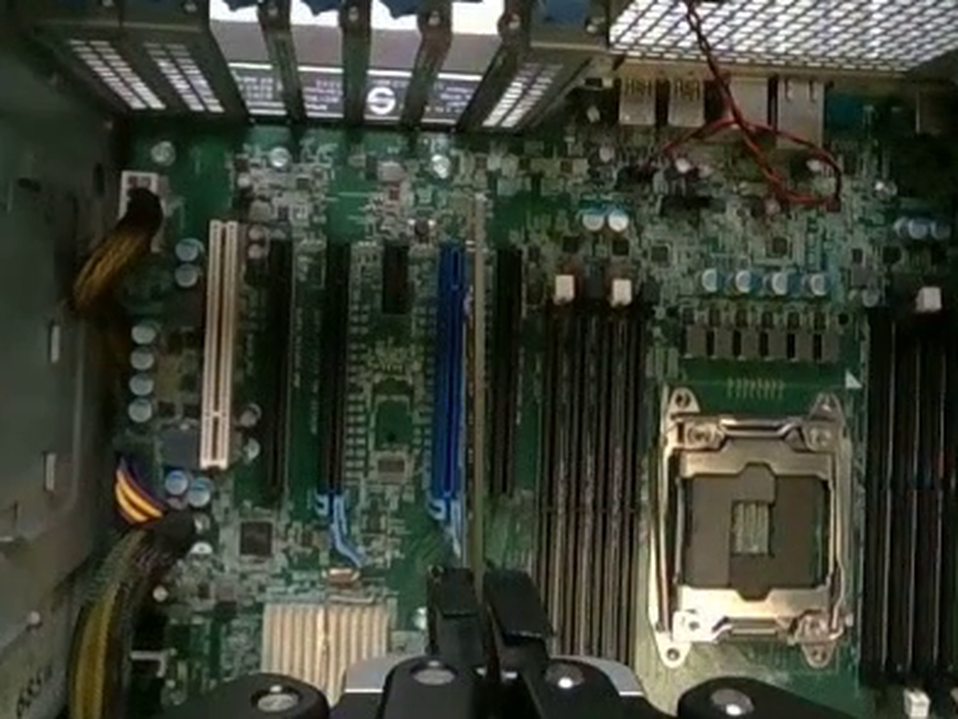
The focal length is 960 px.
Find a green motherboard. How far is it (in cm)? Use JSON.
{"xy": [479, 318], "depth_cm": 35.2}
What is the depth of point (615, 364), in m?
0.355
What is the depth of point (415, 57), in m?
0.267
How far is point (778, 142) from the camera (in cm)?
33.4
